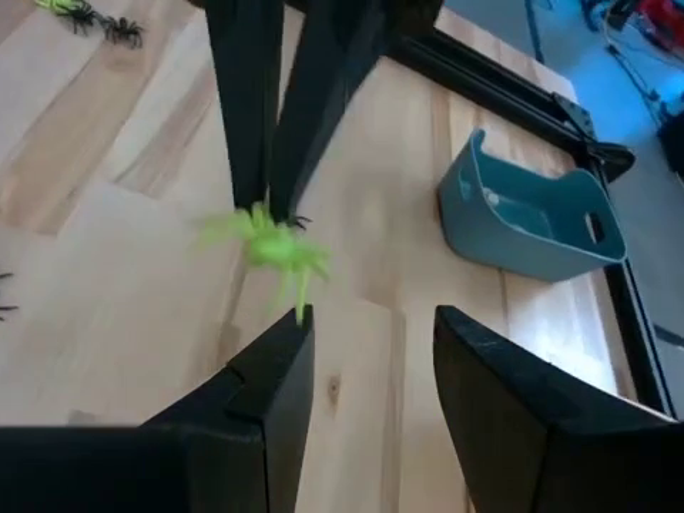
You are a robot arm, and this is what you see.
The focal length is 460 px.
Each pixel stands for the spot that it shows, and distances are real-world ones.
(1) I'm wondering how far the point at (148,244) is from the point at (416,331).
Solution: 18.2 cm
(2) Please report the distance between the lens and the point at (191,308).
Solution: 25.9 cm
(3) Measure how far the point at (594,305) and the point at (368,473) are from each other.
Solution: 29.0 cm
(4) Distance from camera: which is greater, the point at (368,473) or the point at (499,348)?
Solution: the point at (368,473)
